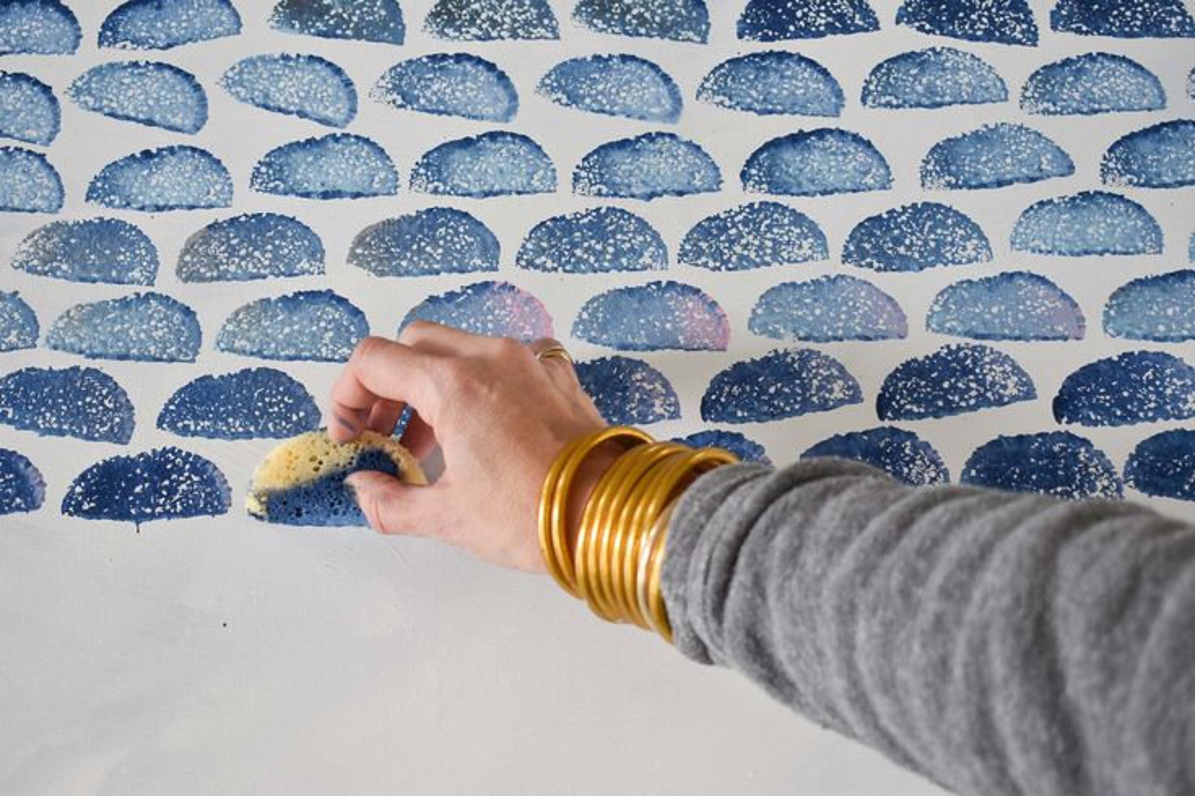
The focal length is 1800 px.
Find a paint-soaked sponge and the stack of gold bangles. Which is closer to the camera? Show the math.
Paint-soaked sponge: at (322, 478), depth ≈ 78.7 cm
Stack of gold bangles: at (620, 523), depth ≈ 64.3 cm
Comparison: 64.3 < 78.7
Closer: stack of gold bangles
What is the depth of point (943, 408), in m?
0.818
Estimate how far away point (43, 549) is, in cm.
78.0
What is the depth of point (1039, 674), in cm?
53.8
